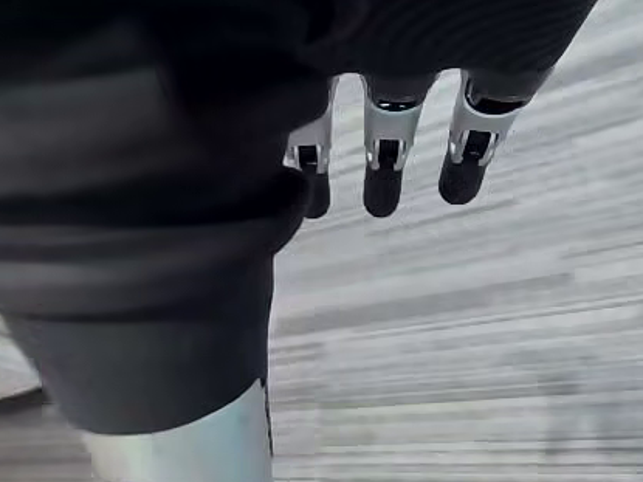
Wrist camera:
Input: Given the surface at [471, 65] and the surface at [603, 81], return the one closer to the camera. Reply in plain English.
Output: The surface at [471, 65] is nearer the lens.
Input: Given the surface at [352, 352] and the surface at [625, 231], return the one closer to the camera. Reply in plain English.
Output: The surface at [625, 231] is nearer the lens.
Input: What distance is the surface at [385, 222] from the camera at? Answer in centimetres. A rough figure will do. Reply in plain English.
Output: Estimated at 80 cm.
Input: Give me the depth of the surface at [310, 293]. Answer in centimetres. A rough figure will do. Reply in plain English.
Output: Close to 81 cm.
Input: Are the camera and the surface at [629, 87] separated by more than 30 cm? (Y/N)
Output: Y.
